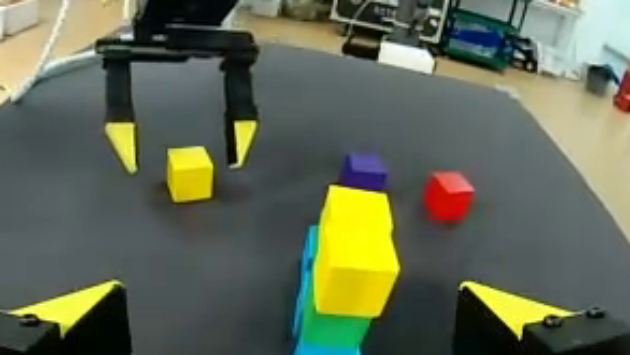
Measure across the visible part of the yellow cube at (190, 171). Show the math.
Physical size ≈ 4.1 cm
Endpoints: (190, 147), (190, 201)
Size in pixels = 201 - 147 = 54 px
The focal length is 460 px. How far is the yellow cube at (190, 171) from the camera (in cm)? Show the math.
Distance = focal length * physical size / size in pixels = 460 * 4.1 / 54 = 34.9 cm
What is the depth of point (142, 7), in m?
0.318
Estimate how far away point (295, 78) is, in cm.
60.9
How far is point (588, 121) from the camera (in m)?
3.177
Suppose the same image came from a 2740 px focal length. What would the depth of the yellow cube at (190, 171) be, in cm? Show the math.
Distance = focal length * physical size / size in pixels = 2740 * 4.1 / 54 = 208.0 cm
